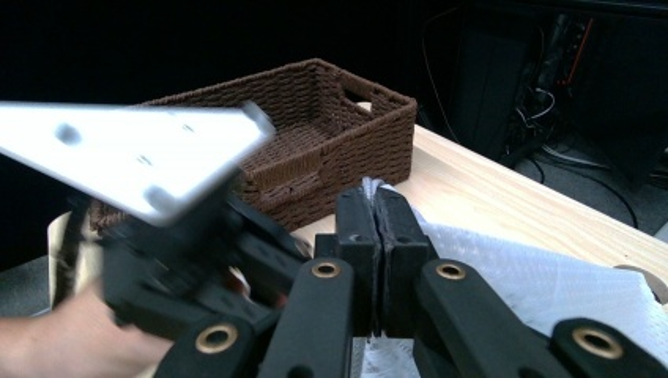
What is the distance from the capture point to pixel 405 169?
1.637ft

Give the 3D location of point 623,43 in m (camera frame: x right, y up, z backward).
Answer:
(1.063, 0.535, -1.250)

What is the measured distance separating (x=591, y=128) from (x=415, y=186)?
1.39 metres

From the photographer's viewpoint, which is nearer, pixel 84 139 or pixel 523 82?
pixel 84 139

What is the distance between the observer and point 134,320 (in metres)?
0.13

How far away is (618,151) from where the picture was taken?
1.32 m

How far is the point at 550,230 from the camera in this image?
41.2 cm

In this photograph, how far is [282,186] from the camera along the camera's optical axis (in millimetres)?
390

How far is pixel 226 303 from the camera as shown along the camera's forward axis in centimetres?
14.1

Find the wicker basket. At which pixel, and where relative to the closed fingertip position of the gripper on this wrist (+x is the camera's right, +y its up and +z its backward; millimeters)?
[315, 134], offset (-41, 106, -520)

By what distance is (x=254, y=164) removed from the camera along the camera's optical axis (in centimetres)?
56.9

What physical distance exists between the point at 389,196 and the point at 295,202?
323 millimetres

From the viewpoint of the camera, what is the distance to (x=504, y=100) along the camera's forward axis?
1.30m

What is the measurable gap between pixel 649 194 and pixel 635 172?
0.17 m

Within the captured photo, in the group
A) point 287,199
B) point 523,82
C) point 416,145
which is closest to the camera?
point 287,199

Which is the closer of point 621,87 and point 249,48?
point 249,48

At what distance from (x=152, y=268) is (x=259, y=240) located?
0.05 metres

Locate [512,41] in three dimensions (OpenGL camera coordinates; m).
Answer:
(0.617, 0.507, -1.172)

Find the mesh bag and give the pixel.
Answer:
(536,284)
